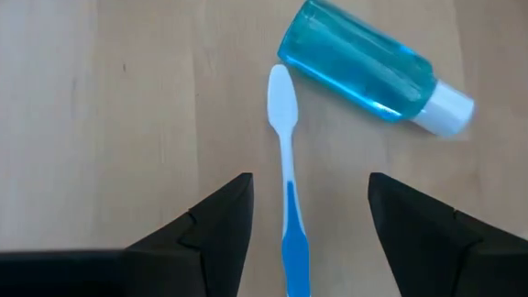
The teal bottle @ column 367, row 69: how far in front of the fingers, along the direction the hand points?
0.039 m or so.
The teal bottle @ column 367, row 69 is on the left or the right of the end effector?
Right, judging by the image.
